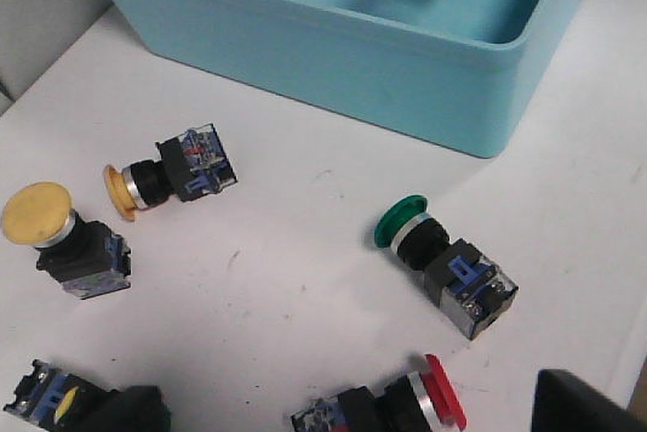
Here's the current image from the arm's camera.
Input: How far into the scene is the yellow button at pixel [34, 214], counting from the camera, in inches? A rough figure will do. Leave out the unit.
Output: 12
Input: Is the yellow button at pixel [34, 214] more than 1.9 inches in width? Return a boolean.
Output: false
